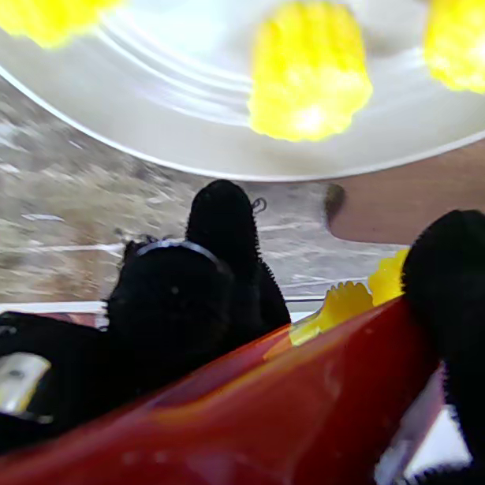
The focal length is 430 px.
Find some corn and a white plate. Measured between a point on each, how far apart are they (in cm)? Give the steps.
Corn: pixel (311, 93), depth ~ 15.8 cm
White plate: pixel (146, 83), depth ~ 18.3 cm
Offset in the image plane ~ 6.7 cm
Depth offset = 18.3 - 15.8 = 2.5 cm
Distance = sqrt(offset in the image plane**2 + depth offset**2) = sqrt(6.7**2 + 2.5**2) = 7.2 cm
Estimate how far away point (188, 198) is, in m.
0.30
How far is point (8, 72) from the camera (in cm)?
14.3
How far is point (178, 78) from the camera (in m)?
0.19
